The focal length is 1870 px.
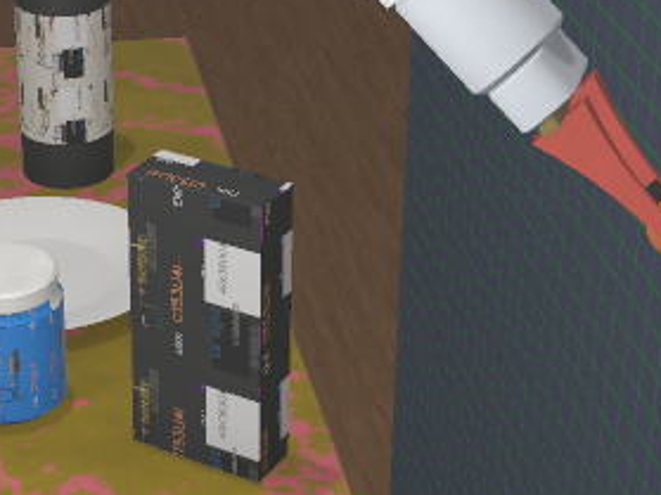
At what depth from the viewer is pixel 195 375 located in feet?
3.760

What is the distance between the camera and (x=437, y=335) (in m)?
1.861

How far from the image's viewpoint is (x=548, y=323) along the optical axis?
1.503 metres

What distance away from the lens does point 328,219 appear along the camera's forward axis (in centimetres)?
290.0

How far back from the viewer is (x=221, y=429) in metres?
1.154

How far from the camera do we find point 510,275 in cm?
159.6
